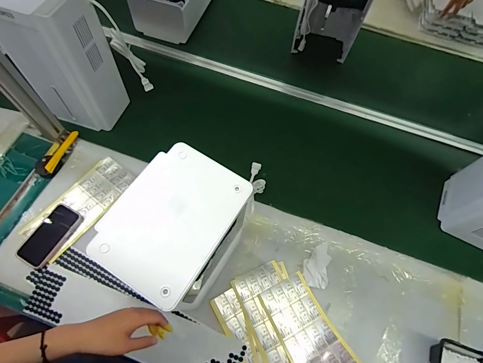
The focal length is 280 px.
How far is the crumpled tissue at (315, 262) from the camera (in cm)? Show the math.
Edge pixels: (323, 242), (317, 288)
Physical size parallel to the image plane ≈ 11.4 cm
Apparent size = √((323 − 317)² + (288 − 242)²) = 46 px
Distance = focal length × physical size / apparent size = 280 × 11.4 / 46 = 69.4 cm
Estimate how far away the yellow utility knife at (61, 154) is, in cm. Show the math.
Edge pixels: (76, 130), (47, 172)
Physical size parallel to the image plane ≈ 13.9 cm
Apparent size = √((76 − 47)² + (172 − 130)²) = 51 px
Distance = focal length × physical size / apparent size = 280 × 13.9 / 51 = 76.3 cm
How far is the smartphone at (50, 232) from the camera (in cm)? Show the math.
Edge pixels: (72, 209), (27, 263)
Physical size parallel to the image plane ≈ 17.0 cm
Apparent size = √((72 − 27)² + (263 − 209)²) = 70 px
Distance = focal length × physical size / apparent size = 280 × 17.0 / 70 = 68.0 cm
